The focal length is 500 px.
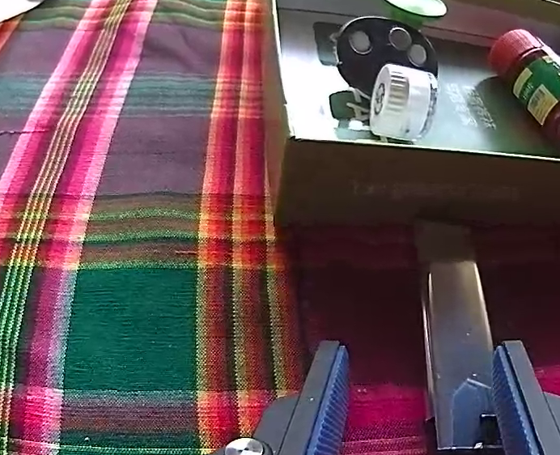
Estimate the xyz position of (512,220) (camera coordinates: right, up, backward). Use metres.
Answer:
(0.081, 0.002, -0.161)

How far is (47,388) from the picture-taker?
0.118 m

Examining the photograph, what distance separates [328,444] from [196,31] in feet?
0.639

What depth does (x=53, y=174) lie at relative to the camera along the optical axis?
16.2 centimetres

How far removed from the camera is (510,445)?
8.5 centimetres

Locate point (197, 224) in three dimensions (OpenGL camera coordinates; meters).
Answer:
(-0.026, 0.001, -0.155)

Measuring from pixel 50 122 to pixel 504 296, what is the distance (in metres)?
0.178

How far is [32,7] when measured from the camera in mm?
221

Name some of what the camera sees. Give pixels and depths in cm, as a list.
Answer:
- long dark bar [455,341]: 12.9 cm
- shallow green cardboard box [500,188]: 14.7 cm

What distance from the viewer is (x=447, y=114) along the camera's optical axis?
0.674 ft

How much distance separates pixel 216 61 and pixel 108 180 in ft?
0.258

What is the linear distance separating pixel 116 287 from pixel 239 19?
0.155 meters

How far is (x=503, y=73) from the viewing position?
218 millimetres

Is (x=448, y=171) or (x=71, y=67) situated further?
(x=71, y=67)

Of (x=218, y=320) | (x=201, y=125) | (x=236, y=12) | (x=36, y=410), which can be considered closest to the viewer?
(x=36, y=410)

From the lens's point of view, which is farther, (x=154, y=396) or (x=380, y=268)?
(x=380, y=268)

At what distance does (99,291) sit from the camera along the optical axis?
5.42 inches

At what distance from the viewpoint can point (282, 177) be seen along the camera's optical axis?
0.140 m
